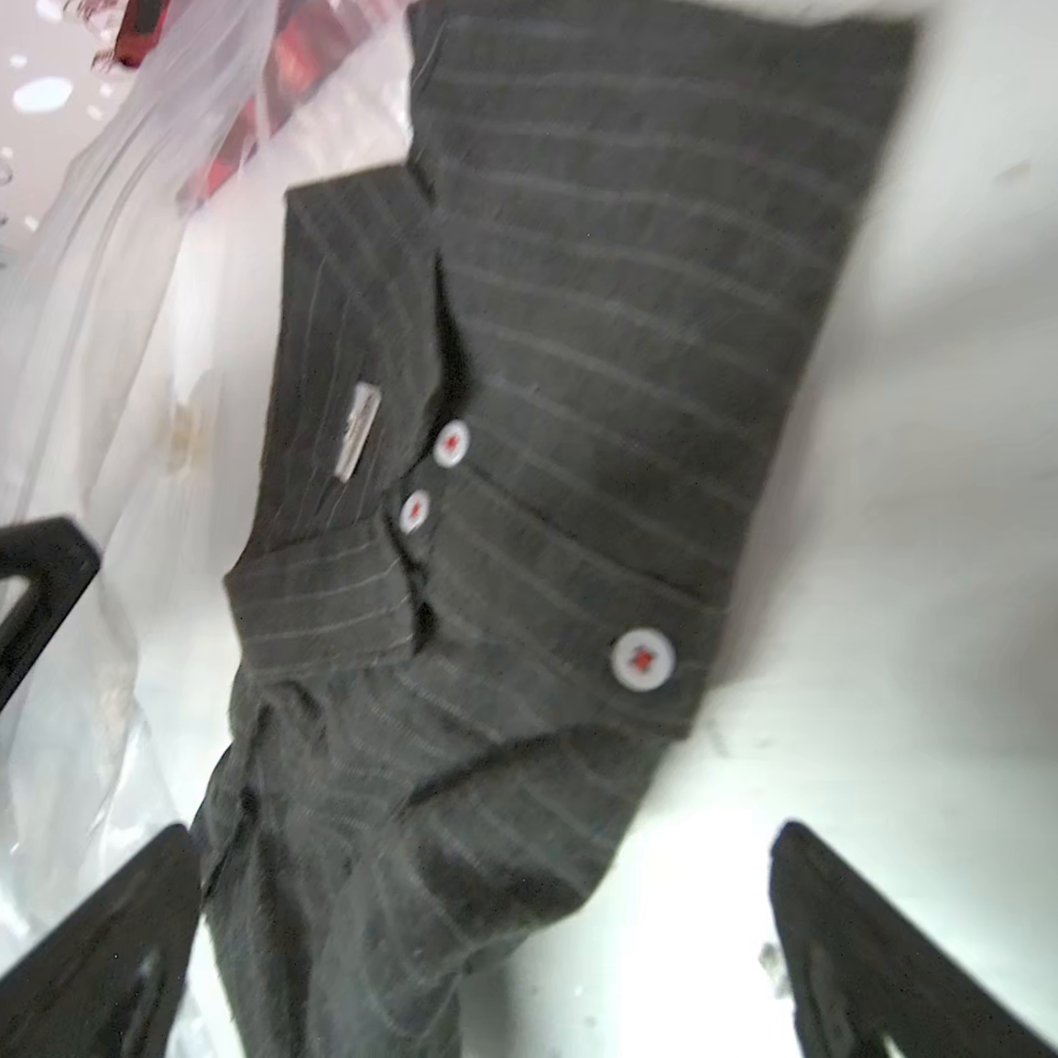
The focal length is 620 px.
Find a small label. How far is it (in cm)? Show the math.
Position in the image: (366, 396)
Edges: (346, 481), (369, 385)
Size in the image = sqrt((369 - 346)^2 + (481 - 385)^2) = 99 px
Physical size ≈ 3.4 cm
Depth = focal length * physical size / size in the image = 620 * 3.4 / 99 = 21.3 cm
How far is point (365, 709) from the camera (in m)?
0.19
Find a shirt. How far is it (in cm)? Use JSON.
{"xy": [561, 289], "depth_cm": 16.2}
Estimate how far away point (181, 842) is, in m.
0.09
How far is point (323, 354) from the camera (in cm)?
23.5
